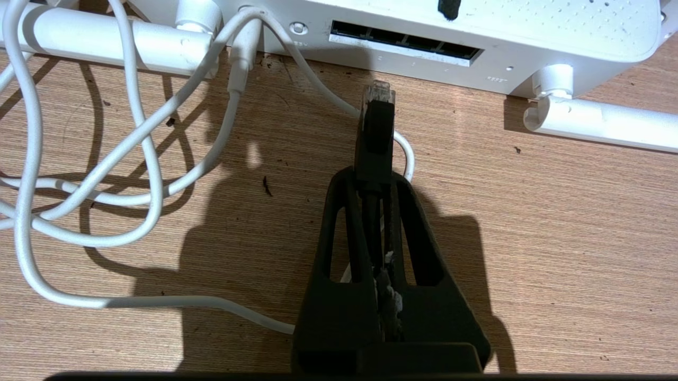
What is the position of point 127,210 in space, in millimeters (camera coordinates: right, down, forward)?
(-77, 5, 123)

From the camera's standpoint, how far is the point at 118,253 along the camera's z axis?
119 mm

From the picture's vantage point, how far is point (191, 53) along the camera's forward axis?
11.0 cm

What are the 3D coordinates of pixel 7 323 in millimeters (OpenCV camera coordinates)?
(-109, 41, 110)

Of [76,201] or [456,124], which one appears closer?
[76,201]

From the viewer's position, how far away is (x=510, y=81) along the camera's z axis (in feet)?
0.470

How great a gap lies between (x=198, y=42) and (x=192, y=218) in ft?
0.199

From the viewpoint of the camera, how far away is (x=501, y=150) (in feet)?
0.490

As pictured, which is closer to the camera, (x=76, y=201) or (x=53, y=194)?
(x=76, y=201)

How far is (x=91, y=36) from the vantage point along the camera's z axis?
108 mm

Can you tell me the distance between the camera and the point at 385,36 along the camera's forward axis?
13.0cm

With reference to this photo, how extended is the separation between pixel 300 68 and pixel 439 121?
0.063 meters

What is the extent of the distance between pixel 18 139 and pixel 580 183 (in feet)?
0.740

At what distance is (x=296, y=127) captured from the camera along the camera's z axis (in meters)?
0.138

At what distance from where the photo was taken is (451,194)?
142 millimetres

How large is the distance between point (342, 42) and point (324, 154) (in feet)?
0.143

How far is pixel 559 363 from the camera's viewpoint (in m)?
0.135

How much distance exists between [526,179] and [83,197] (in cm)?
16.0

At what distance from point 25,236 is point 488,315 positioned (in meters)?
0.154

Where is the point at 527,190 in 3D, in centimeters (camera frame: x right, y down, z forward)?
(8.0, -0.3, 14.7)
